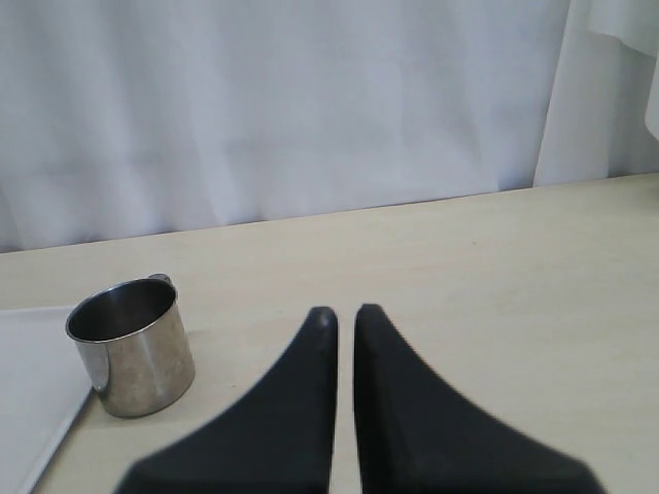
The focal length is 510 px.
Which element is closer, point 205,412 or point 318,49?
point 205,412

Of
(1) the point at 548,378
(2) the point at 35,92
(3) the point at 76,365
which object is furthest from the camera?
(2) the point at 35,92

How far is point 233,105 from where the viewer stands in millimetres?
641

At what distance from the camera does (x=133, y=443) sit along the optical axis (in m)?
0.383

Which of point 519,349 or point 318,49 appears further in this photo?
point 318,49

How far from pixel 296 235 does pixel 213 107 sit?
19.3 centimetres

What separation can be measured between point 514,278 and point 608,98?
1.078 ft

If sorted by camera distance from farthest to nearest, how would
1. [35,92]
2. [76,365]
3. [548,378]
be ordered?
[35,92]
[76,365]
[548,378]

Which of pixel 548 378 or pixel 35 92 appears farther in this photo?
pixel 35 92

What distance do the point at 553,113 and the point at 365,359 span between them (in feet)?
2.266

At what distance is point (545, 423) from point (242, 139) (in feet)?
1.558

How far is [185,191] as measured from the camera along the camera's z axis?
2.270 ft

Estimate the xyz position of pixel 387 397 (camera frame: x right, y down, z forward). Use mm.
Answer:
(9, 26, 76)

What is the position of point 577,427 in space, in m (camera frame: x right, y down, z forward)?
(0.173, 0.140, 0.356)

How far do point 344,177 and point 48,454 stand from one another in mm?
464

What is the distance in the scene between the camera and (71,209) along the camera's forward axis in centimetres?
69.0

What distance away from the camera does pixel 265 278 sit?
1.903 feet

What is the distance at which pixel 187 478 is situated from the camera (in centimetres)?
5.2

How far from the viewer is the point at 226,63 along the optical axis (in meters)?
0.616

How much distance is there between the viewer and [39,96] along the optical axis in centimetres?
61.7

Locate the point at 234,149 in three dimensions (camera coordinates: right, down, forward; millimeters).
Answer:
(-124, -101, 669)

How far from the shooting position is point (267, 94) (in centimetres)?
63.8

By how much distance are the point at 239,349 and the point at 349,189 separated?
12.40 inches
